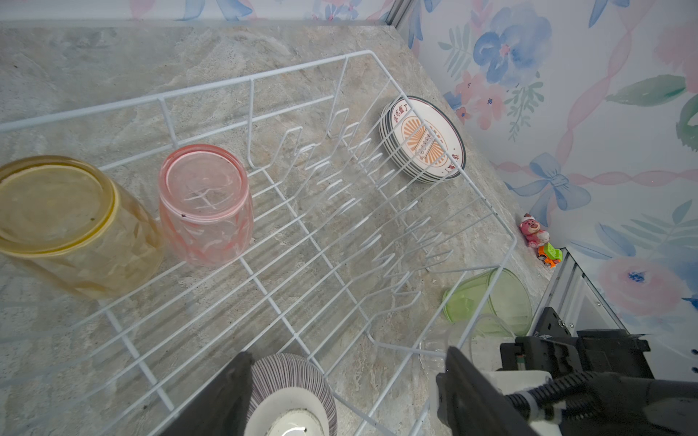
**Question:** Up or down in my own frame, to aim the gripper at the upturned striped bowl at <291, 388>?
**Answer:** down

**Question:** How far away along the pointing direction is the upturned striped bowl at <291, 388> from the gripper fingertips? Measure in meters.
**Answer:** about 0.057m

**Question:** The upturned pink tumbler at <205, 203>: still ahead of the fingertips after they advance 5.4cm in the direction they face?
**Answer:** yes

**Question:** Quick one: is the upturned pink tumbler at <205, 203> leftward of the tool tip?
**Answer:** yes

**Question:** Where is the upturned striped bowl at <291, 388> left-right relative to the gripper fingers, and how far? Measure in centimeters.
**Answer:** 4.0cm left

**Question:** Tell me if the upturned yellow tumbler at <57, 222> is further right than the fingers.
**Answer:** no

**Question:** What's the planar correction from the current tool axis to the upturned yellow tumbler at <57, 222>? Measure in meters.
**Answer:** 0.171m left and 0.022m up

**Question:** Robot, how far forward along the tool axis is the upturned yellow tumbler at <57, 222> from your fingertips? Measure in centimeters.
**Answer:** about 7.3cm

